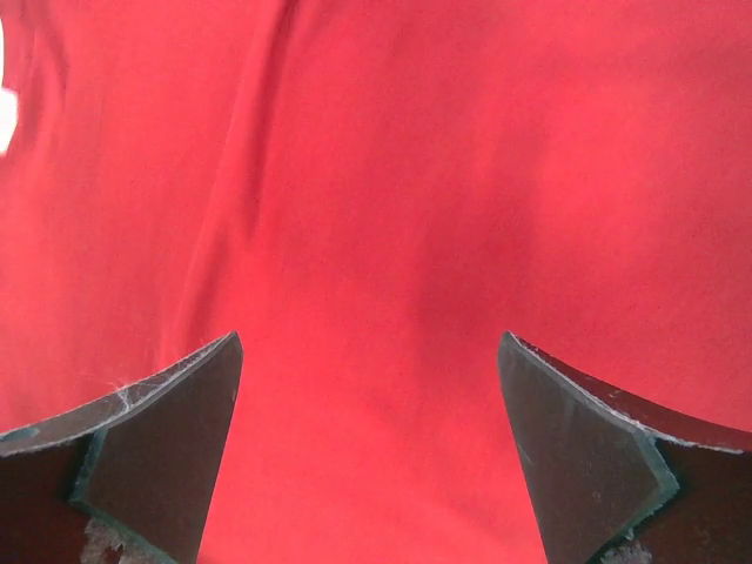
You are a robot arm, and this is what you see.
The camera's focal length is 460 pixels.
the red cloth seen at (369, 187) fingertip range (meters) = 0.139
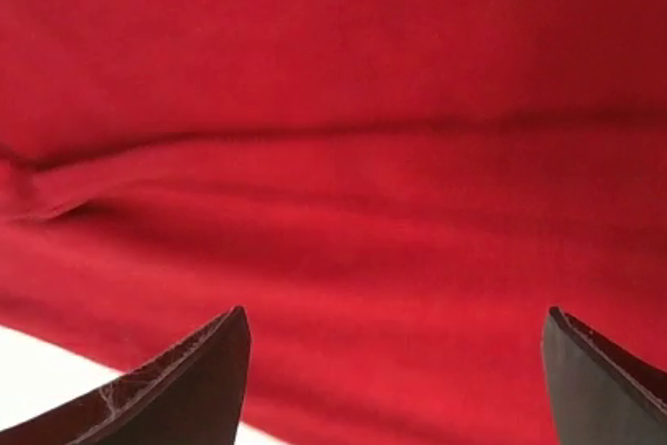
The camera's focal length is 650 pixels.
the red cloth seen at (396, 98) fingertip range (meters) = 0.061
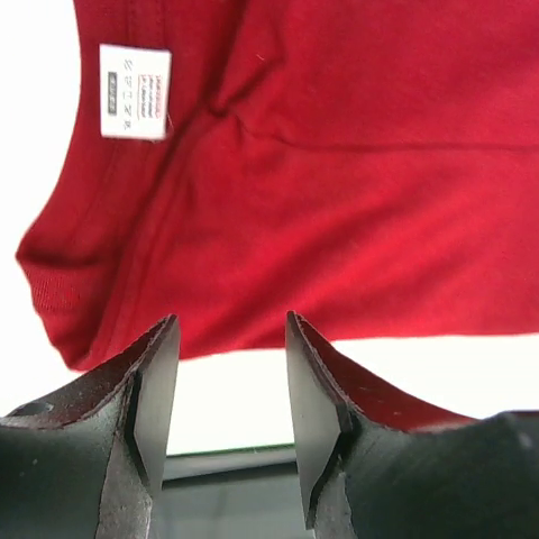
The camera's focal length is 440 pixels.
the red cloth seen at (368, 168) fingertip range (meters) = 0.083
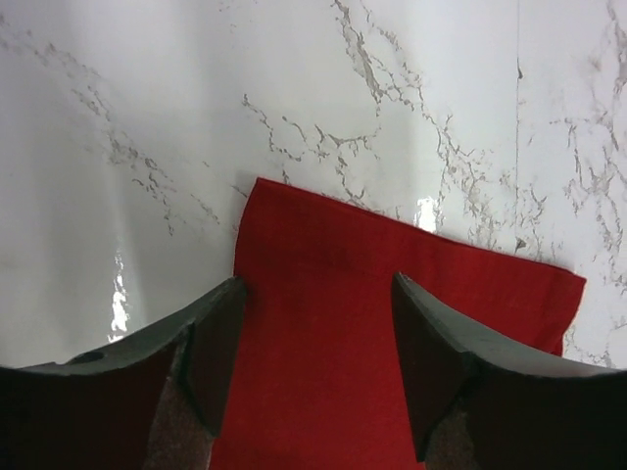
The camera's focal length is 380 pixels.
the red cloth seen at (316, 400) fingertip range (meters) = 0.058
